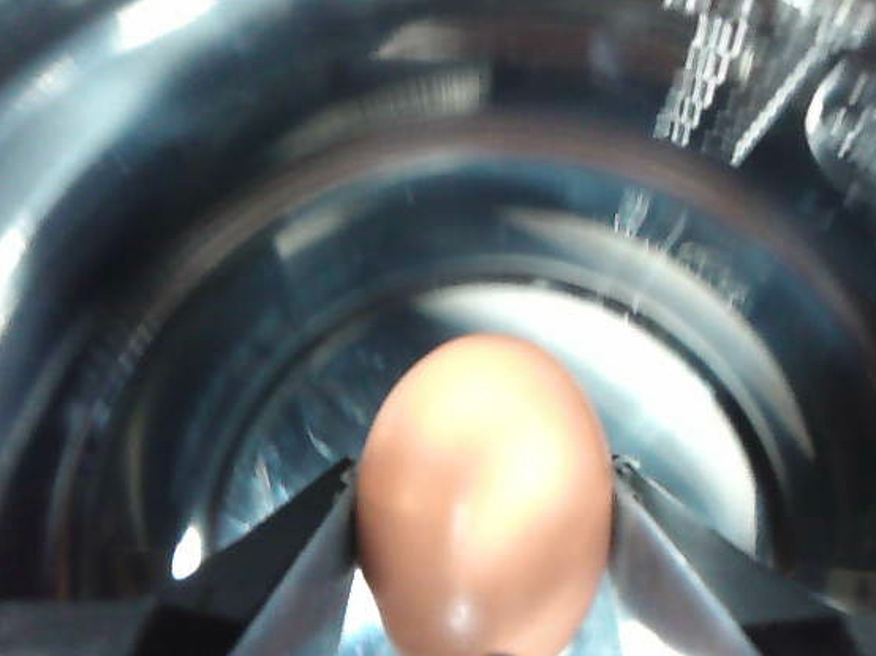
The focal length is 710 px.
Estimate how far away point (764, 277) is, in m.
0.153
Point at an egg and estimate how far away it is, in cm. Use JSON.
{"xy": [484, 482], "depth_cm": 10.1}
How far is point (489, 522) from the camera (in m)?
0.099
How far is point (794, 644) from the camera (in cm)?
6.9
